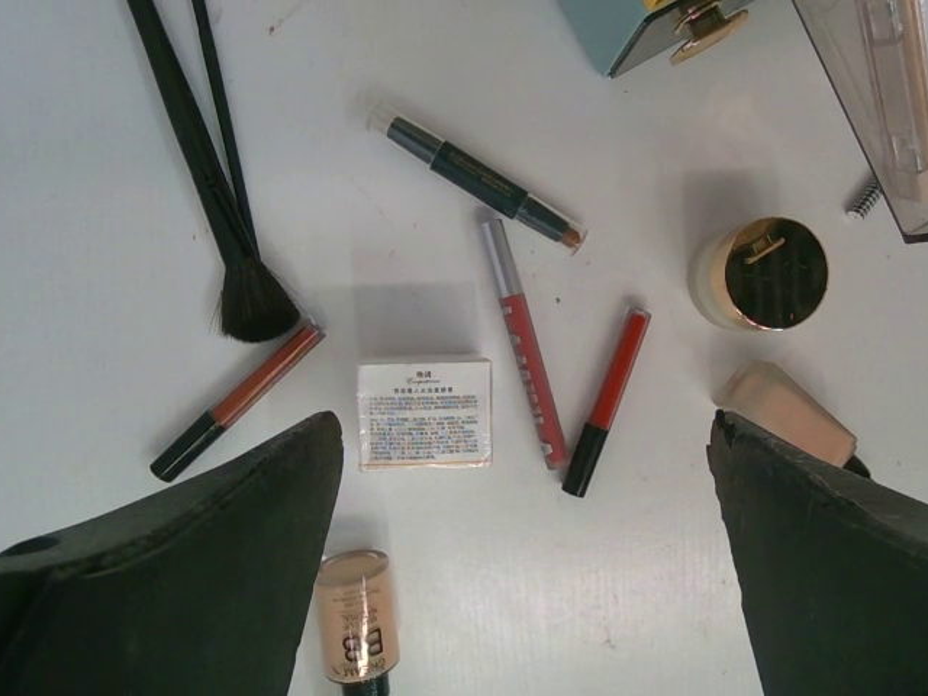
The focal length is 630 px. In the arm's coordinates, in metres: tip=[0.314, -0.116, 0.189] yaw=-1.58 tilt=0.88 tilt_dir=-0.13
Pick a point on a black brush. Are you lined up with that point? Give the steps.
Black brush: at (260, 315)
Spot straight below the gripper: (487, 389)
Error right in the picture ≈ -0.105 m
Error up in the picture ≈ 0.034 m
Picture right, in the arm's axes = (cos(yaw), sin(yaw)) = (cos(-1.58), sin(-1.58)) = (-0.009, -1.000)
Picture up, in the arm's axes = (-sin(yaw), cos(yaw)) = (1.000, -0.009)
Move = error right × picture right + error up × picture up = -0.105 × (-0.009, -1.000) + 0.034 × (1.000, -0.009) = (0.035, 0.105) m
Target = tip + move = (0.314, -0.116) + (0.035, 0.105) = (0.349, -0.011) m
Distance to move = √(0.035² + 0.105²) = 0.111 m
Lined up (within 0.02 m)? 0.111 ≥ 0.02, so no
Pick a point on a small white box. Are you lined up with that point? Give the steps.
Small white box: at (422, 399)
Spot straight below the gripper: (487, 389)
Error right in the picture ≈ -0.028 m
Error up in the picture ≈ -0.004 m
Picture right, in the arm's axes = (cos(yaw), sin(yaw)) = (cos(-1.58), sin(-1.58)) = (-0.009, -1.000)
Picture up, in the arm's axes = (-sin(yaw), cos(yaw)) = (1.000, -0.009)
Move = error right × picture right + error up × picture up = -0.028 × (-0.009, -1.000) + (-0.004) × (1.000, -0.009) = (-0.004, 0.028) m
Target = tip + move = (0.314, -0.116) + (-0.004, 0.028) = (0.310, -0.088) m
Distance to move = √((-0.004)² + 0.028²) = 0.028 m
Lined up (within 0.02 m)? 0.028 ≥ 0.02, so no
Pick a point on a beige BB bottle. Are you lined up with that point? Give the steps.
Beige BB bottle: at (354, 602)
Spot straight below the gripper: (487, 389)
Error right in the picture ≈ -0.061 m
Error up in the picture ≈ -0.102 m
Picture right, in the arm's axes = (cos(yaw), sin(yaw)) = (cos(-1.58), sin(-1.58)) = (-0.009, -1.000)
Picture up, in the arm's axes = (-sin(yaw), cos(yaw)) = (1.000, -0.009)
Move = error right × picture right + error up × picture up = -0.061 × (-0.009, -1.000) + (-0.102) × (1.000, -0.009) = (-0.101, 0.062) m
Target = tip + move = (0.314, -0.116) + (-0.101, 0.062) = (0.213, -0.054) m
Distance to move = √((-0.101)² + 0.062²) = 0.119 m
Lined up (within 0.02 m)? 0.119 ≥ 0.02, so no
